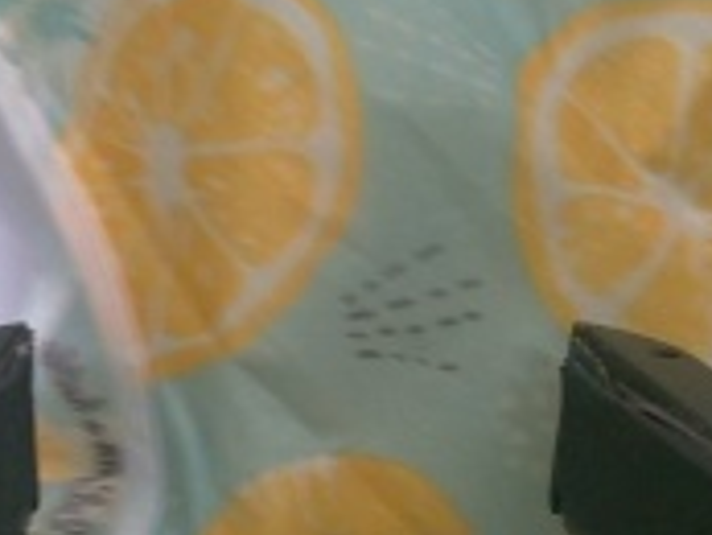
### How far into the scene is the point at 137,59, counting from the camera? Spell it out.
fourteen centimetres

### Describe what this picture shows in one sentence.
A blurry close-up shows a pale green, wrinkled sheet-like material printed with orange citrus slices and small dark dashes, with dark gripper fingers at the lower left and right edges.

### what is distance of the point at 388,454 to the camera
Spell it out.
thirteen centimetres

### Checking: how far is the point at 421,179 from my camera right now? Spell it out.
thirteen centimetres

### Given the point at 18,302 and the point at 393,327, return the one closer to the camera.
the point at 393,327

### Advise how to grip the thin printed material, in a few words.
Pinch a fold or edge gently

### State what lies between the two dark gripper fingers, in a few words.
Thin material printed with citrus slices

